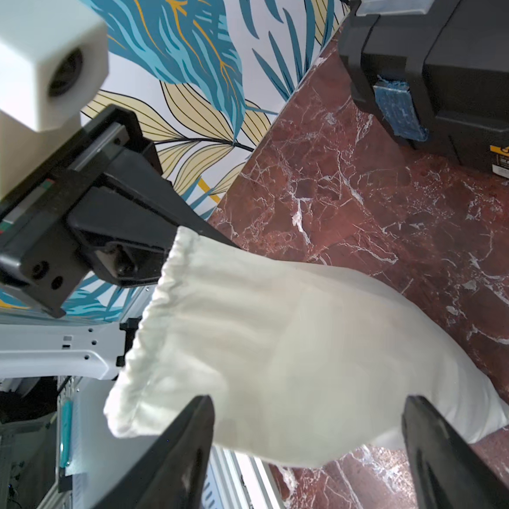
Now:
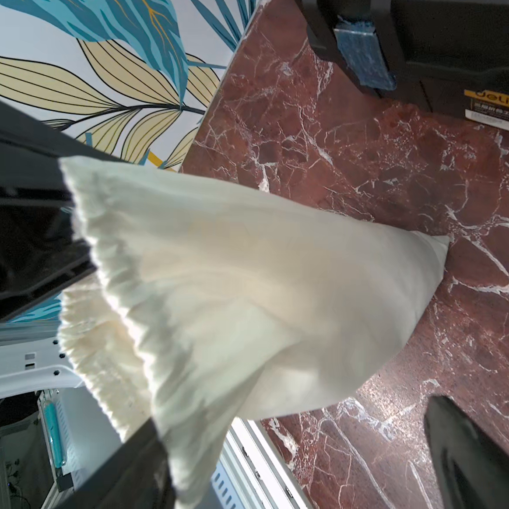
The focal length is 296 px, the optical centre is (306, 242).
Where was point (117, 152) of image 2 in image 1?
[173, 176]
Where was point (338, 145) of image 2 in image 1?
[370, 188]
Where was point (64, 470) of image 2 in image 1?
[67, 471]
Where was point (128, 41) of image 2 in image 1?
[199, 86]
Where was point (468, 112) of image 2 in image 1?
[494, 167]
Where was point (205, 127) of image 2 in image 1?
[252, 162]
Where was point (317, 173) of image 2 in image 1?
[347, 211]
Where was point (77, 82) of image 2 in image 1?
[153, 114]
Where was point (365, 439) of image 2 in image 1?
[367, 486]
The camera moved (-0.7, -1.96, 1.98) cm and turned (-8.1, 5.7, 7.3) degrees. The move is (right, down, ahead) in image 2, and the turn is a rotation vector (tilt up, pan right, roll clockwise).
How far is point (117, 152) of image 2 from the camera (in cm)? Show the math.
Match in image 1: (173, 176)
Lens distortion: small, but non-square pixels can throw off triangulation
Depth ≈ 57.9 cm
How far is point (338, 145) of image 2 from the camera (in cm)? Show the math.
Match in image 1: (370, 188)
Lens distortion: small, but non-square pixels can throw off triangulation
Depth ≈ 40.7 cm
